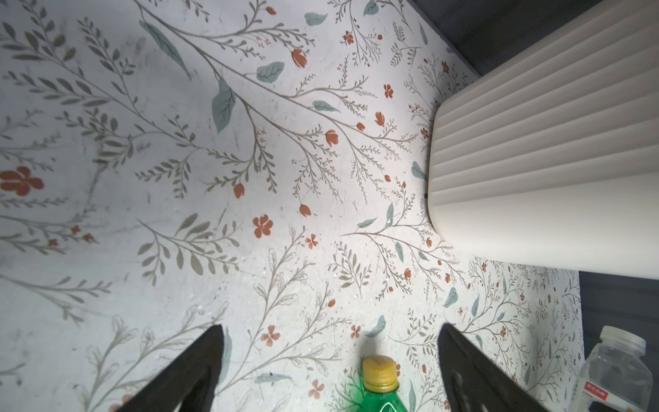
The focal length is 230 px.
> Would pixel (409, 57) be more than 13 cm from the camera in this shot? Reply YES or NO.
YES
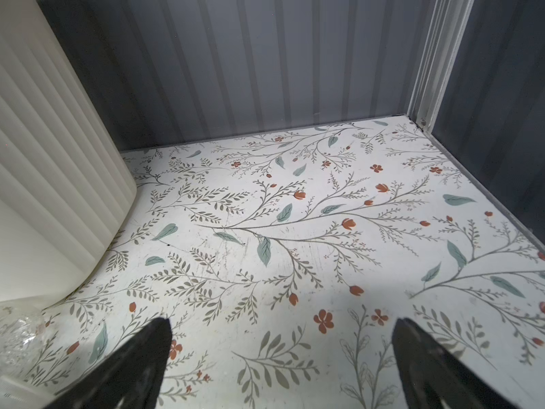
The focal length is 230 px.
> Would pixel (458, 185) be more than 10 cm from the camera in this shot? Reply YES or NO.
YES
